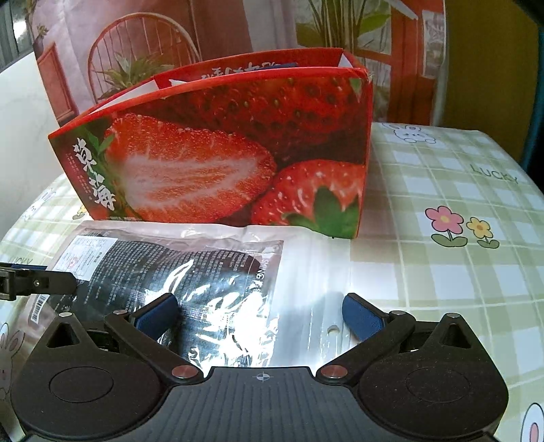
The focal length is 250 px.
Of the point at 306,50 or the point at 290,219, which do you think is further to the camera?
the point at 306,50

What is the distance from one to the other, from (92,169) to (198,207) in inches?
4.77

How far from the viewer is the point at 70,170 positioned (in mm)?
211

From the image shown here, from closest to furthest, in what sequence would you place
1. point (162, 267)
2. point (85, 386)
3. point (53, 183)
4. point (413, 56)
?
point (85, 386)
point (162, 267)
point (413, 56)
point (53, 183)

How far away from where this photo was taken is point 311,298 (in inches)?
6.38

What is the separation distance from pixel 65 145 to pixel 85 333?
0.23 metres

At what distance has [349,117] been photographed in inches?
4.92

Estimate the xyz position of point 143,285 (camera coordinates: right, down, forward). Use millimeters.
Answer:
(-84, 34, 165)

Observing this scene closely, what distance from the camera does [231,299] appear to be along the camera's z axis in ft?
0.52

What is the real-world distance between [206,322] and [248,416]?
0.368 ft

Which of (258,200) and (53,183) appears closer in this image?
(258,200)

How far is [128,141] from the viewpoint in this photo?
0.17 meters

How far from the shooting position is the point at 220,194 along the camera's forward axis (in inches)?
7.50

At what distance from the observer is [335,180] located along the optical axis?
159 millimetres

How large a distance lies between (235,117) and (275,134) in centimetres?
2.7

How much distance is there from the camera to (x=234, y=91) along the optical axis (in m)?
0.13

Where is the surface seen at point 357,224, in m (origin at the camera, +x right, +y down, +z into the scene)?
(0.072, -0.010, 0.181)

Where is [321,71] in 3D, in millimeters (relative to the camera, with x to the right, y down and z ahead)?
(32, -87, 110)

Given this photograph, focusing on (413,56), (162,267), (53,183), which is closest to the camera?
(162,267)

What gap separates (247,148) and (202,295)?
10.0 centimetres

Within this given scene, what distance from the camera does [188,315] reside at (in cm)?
15.3

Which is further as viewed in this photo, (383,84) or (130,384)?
(383,84)

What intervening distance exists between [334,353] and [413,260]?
0.10m
